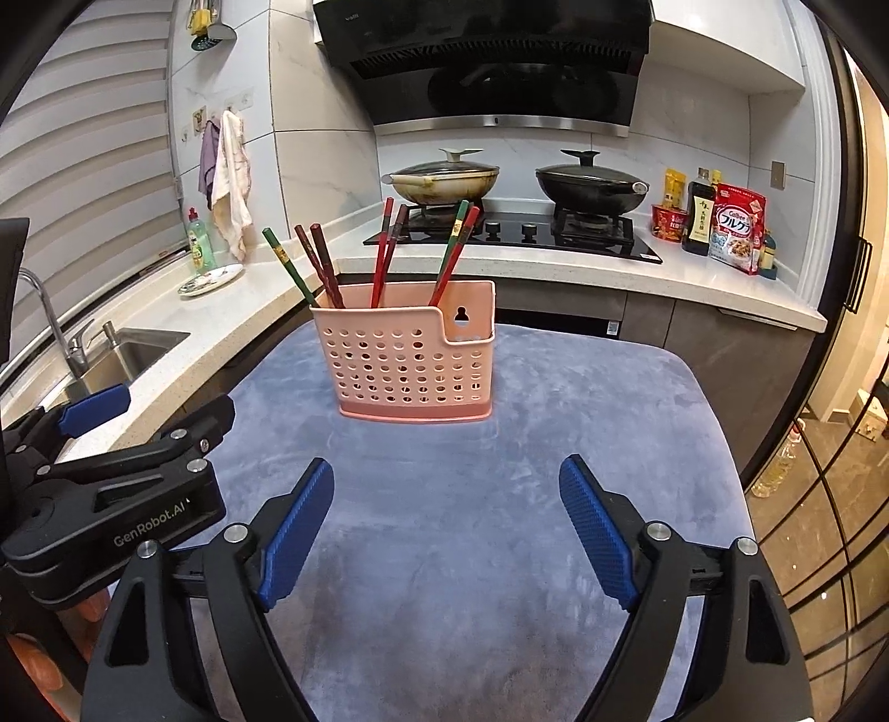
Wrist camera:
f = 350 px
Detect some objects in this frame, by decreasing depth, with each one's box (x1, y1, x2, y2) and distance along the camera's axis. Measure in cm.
black gas stove: [398, 207, 662, 264]; 84.8 cm
green dish soap bottle: [186, 207, 217, 274]; 80.4 cm
black wok with lid: [381, 149, 499, 205]; 78.6 cm
black wok with lid: [536, 149, 650, 217]; 69.7 cm
dark sauce bottle: [682, 168, 716, 256]; 68.3 cm
white towel: [212, 110, 253, 261]; 67.8 cm
pink plastic basket: [313, 280, 495, 423]; 34.8 cm

